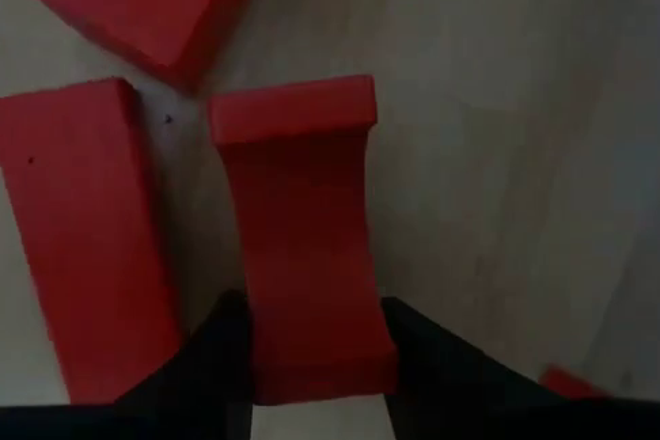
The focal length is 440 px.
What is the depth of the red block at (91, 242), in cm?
9.4
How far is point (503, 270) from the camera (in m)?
0.123
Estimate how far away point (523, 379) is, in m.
0.066
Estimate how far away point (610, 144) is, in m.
0.120
